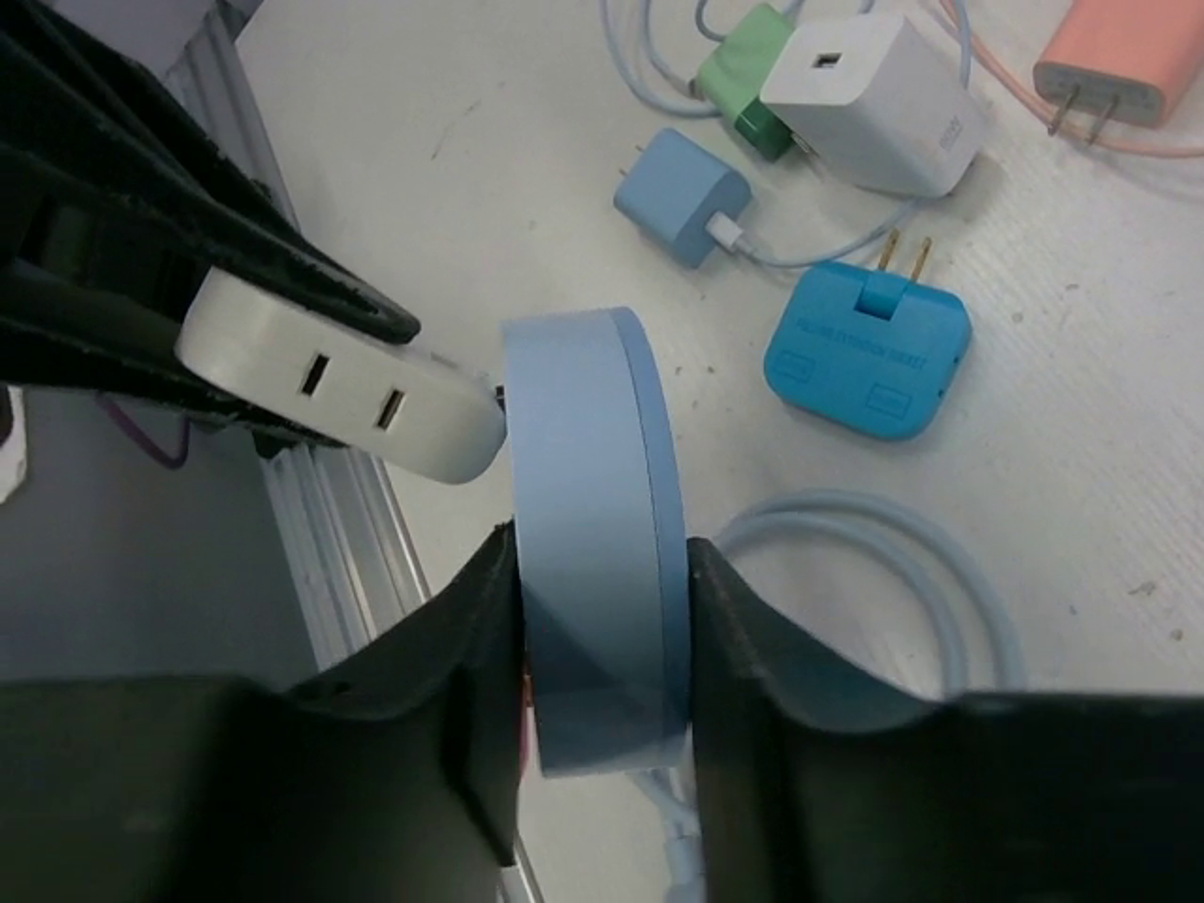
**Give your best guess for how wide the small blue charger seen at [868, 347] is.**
6.5 centimeters

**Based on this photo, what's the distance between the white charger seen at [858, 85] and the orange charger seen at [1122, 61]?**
8.2 centimeters

